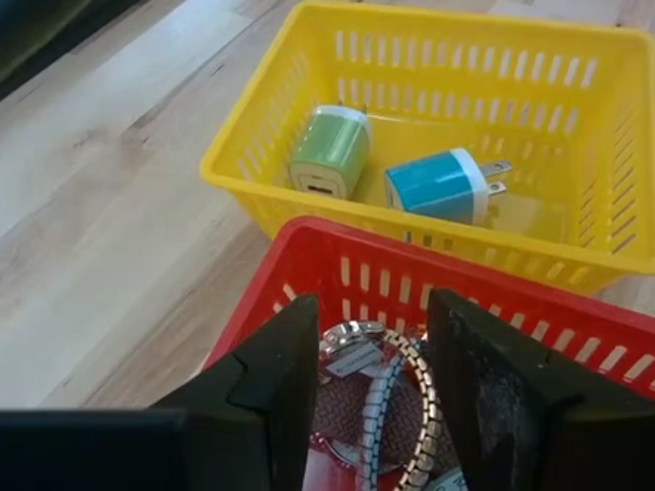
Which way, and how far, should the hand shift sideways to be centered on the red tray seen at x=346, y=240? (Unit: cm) 0.6 centimeters left
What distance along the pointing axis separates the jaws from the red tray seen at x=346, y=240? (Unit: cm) 4.2 centimeters
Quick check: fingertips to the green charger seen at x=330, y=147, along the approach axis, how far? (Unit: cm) 10.8 centimeters
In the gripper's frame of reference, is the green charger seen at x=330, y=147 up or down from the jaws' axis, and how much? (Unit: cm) 1.8 centimeters up
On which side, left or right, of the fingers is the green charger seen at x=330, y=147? Left
